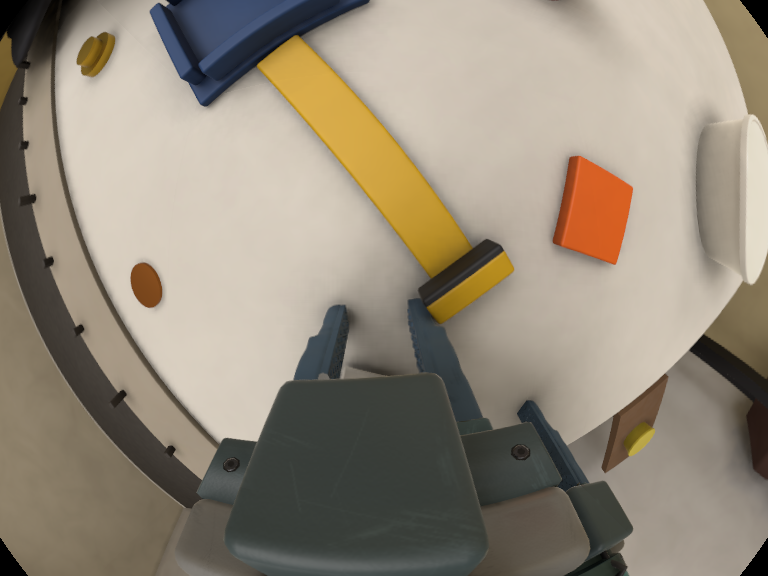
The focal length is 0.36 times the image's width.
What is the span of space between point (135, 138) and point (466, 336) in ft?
0.91

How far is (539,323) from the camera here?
0.17 meters

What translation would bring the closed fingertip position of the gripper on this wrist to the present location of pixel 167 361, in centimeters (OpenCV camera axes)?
(-18.2, 4.7, 1.2)

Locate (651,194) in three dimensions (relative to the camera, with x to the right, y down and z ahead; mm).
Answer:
(220, -77, 141)

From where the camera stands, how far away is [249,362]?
0.18 meters

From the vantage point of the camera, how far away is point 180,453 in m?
0.21

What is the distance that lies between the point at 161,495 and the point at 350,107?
3.54 meters

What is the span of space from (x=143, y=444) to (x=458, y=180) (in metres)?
2.66

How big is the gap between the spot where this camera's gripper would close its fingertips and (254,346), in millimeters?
90

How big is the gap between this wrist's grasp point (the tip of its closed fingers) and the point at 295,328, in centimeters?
5.4

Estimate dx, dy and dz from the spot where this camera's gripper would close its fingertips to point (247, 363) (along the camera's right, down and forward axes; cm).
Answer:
(-9.6, 3.9, 1.2)

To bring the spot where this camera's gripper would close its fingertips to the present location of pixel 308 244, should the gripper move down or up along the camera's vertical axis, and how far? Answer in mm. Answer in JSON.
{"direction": "up", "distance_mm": 41}

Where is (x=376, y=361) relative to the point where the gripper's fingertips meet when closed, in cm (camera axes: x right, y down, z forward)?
(-0.1, 3.3, 1.2)

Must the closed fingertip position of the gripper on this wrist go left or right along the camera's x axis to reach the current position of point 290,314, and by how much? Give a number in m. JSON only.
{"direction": "left", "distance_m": 0.055}

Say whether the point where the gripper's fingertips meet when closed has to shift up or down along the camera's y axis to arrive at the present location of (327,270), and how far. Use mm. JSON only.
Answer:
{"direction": "up", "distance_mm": 26}

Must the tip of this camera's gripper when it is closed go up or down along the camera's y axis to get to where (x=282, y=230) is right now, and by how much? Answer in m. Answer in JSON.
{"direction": "up", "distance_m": 0.049}

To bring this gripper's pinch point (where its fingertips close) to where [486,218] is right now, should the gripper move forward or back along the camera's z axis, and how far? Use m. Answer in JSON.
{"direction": "back", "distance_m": 0.018}

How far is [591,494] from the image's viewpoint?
0.07m

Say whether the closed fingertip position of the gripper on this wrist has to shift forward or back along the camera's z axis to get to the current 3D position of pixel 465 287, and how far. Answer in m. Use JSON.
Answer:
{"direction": "back", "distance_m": 0.034}

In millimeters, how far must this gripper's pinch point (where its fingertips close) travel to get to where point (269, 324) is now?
72
